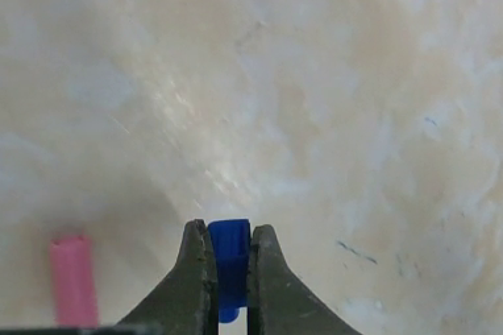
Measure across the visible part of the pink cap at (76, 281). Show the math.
True size ≈ 1.2 cm
Edges: (54, 284), (93, 280)
Apparent size = √((93 − 54)² + (284 − 280)²) = 39 px
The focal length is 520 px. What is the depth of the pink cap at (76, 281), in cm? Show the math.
Distance from the camera = focal length × true size / apparent size = 520 × 1.2 / 39 = 16.0 cm
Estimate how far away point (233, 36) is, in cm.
17.9
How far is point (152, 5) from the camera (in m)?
0.17
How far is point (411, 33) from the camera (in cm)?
21.3
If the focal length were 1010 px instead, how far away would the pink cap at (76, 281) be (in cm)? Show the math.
Distance from the camera = focal length × true size / apparent size = 1010 × 1.2 / 39 = 31.1 cm
